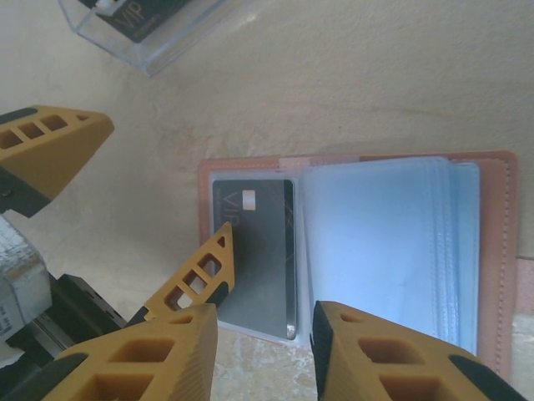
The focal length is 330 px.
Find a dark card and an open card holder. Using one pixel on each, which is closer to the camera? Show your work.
Dark card: pixel (259, 242), depth ≈ 18.1 cm
Open card holder: pixel (494, 251), depth ≈ 12.9 cm
Comparison: 12.9 < 18.1
Answer: open card holder
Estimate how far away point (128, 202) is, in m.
0.251
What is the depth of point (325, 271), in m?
0.163
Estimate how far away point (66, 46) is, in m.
0.268
